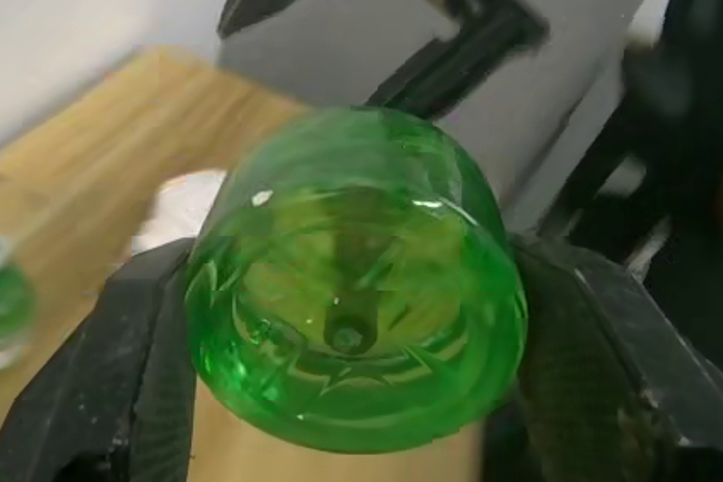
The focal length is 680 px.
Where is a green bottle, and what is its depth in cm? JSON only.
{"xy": [358, 311], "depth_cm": 9.2}
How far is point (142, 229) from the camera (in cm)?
34.4
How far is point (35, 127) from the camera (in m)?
0.45
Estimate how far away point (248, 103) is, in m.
0.51
